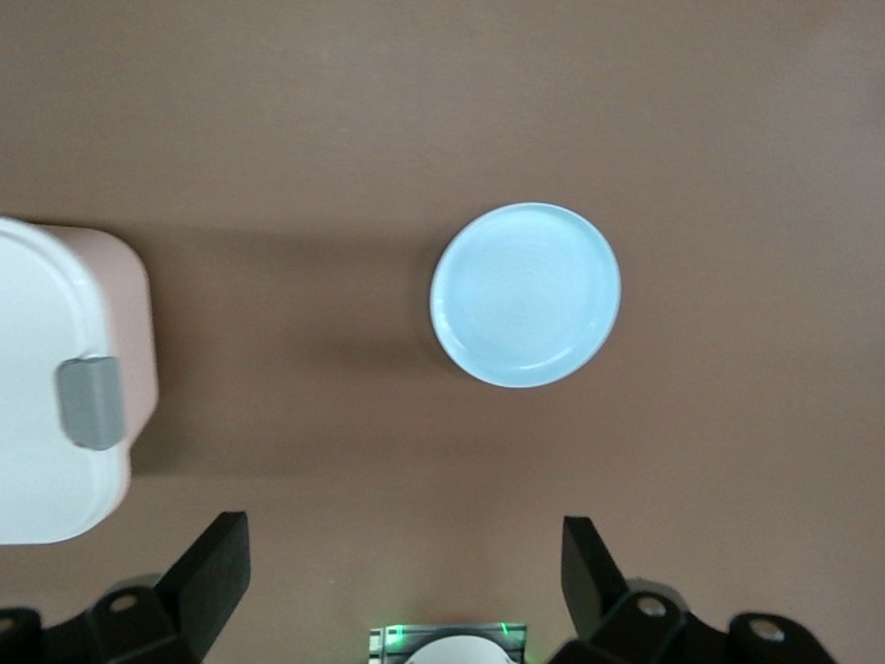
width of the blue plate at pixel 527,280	186 millimetres
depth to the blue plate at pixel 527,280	528 millimetres
